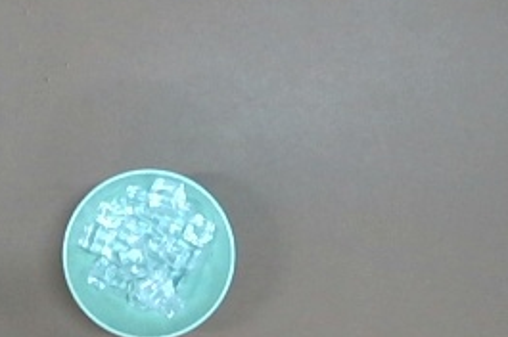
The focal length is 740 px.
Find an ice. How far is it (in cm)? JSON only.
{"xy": [152, 246], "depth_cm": 60.8}
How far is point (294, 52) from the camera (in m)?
0.628
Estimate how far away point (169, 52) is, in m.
0.626
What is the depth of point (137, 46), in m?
0.625
